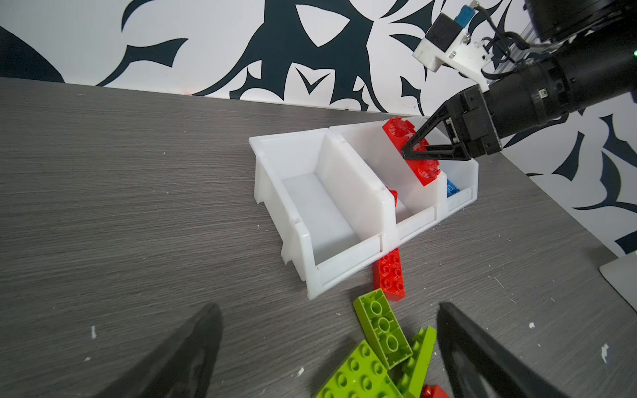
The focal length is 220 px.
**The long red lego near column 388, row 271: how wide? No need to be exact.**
4cm.

